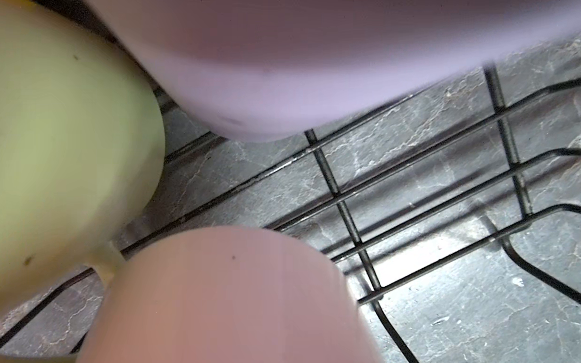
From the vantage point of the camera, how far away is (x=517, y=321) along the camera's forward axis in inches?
8.35

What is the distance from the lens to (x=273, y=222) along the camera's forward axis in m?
0.171

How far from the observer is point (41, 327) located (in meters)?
0.156

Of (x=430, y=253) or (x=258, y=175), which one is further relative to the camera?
(x=430, y=253)

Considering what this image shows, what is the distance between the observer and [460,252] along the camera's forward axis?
0.557 feet

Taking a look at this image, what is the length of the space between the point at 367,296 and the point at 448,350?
0.066 metres

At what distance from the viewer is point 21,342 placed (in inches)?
6.12

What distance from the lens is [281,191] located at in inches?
6.63

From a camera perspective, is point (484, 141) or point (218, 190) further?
point (484, 141)

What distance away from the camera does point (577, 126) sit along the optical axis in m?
0.195

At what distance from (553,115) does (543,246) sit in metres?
0.066

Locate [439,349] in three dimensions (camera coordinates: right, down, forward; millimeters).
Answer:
(87, 95, 207)

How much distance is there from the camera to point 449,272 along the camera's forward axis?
0.649 feet

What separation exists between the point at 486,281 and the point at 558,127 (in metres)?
0.082

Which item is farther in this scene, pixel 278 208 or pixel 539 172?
pixel 539 172

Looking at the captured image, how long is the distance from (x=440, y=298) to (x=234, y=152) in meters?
0.142

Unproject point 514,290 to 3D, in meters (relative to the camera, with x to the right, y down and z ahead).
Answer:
(0.125, 0.060, 0.208)

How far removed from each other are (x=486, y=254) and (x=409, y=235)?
4.6 cm

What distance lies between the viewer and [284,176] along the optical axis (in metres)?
0.167

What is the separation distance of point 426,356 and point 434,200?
3.61 inches

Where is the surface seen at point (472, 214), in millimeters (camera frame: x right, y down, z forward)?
(94, 18, 193)
